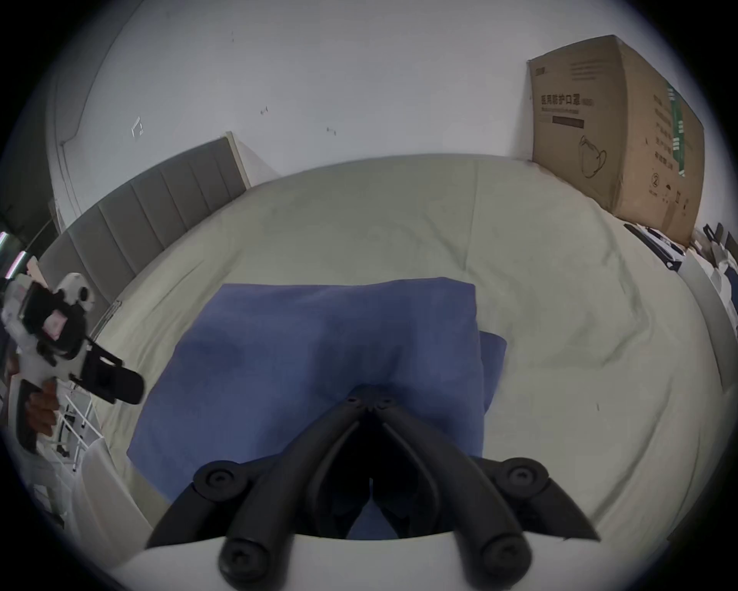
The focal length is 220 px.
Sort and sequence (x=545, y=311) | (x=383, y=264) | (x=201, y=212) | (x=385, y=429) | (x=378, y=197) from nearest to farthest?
1. (x=385, y=429)
2. (x=545, y=311)
3. (x=383, y=264)
4. (x=378, y=197)
5. (x=201, y=212)

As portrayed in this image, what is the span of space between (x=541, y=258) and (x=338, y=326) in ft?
0.785

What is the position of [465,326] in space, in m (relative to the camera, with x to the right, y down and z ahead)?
(0.057, 0.018, 0.120)

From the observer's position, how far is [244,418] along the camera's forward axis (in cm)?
10.0

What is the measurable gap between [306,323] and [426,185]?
42.1 cm

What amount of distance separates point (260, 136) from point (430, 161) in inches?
35.63

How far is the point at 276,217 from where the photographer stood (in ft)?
1.441

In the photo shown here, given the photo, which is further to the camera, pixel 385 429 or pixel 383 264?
pixel 383 264

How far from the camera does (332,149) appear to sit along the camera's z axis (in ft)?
2.921

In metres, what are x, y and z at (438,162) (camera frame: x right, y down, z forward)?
(0.234, -0.450, 0.625)

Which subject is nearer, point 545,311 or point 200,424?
point 200,424

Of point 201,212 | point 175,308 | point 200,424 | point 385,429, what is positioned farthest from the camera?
point 201,212

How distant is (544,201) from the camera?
12.66 inches

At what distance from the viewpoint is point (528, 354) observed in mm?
131

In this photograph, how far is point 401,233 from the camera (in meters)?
0.281

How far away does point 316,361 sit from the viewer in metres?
0.119

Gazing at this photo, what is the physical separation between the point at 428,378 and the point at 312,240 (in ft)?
0.870

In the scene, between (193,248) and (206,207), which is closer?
(193,248)

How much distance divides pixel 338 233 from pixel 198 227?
0.736 metres

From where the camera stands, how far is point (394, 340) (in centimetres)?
11.8

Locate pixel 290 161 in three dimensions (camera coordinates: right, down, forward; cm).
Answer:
(-41.2, -70.7, 96.2)

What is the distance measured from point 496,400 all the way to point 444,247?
179 mm

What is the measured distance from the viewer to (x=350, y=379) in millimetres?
114
